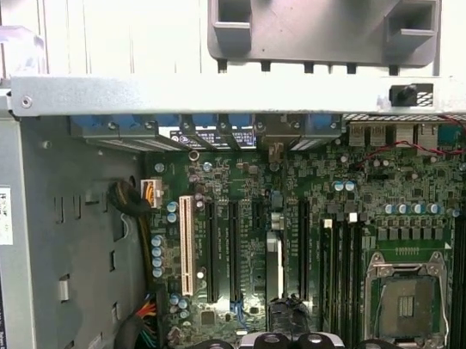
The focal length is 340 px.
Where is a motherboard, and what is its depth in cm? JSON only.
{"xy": [338, 229], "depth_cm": 30.1}
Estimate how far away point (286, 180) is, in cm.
30.0
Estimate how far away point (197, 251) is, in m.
0.301
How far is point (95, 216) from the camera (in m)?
0.217
